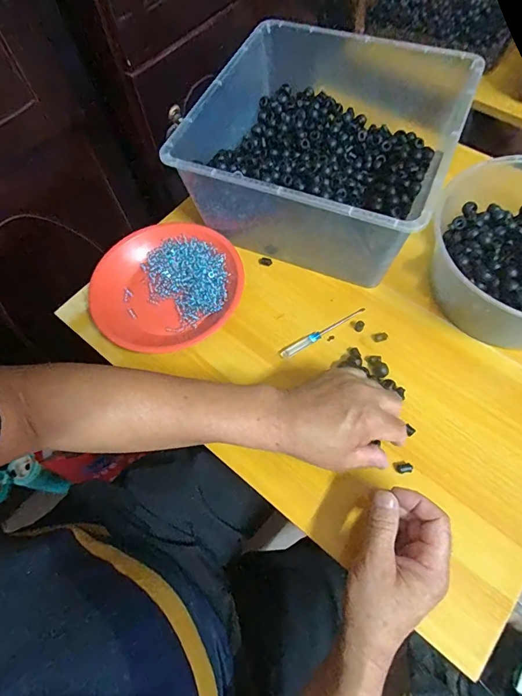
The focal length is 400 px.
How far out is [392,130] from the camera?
61.7 centimetres

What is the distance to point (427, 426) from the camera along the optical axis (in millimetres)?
452

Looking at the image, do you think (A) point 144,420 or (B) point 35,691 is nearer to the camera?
(B) point 35,691

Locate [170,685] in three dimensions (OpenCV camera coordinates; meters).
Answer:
(-0.066, 0.246, 0.294)

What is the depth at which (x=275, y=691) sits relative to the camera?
15.90 inches

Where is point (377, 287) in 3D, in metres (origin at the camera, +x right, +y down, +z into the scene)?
(0.155, -0.080, 0.535)

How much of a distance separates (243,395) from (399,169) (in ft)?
1.374

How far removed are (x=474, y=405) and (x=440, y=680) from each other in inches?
16.18

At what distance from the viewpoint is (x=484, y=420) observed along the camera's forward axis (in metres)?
0.455

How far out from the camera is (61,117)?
483 millimetres

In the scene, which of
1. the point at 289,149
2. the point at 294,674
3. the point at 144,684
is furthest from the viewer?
the point at 289,149

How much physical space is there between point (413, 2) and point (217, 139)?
0.584m

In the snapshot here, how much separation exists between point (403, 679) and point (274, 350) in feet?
1.697

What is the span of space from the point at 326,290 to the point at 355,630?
1.219 feet

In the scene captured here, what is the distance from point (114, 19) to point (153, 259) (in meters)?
0.267

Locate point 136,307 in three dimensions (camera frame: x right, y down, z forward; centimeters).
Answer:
(-16.7, -5.5, 54.3)

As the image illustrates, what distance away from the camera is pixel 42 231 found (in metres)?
0.558

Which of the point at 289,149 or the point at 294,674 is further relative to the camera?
the point at 289,149

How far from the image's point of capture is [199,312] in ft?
1.718

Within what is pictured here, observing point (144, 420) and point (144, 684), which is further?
point (144, 420)

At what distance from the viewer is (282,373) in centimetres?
49.4

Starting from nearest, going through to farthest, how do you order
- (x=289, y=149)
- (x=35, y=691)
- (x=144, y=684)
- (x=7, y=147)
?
(x=35, y=691), (x=144, y=684), (x=7, y=147), (x=289, y=149)

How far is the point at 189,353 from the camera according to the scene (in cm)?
51.0
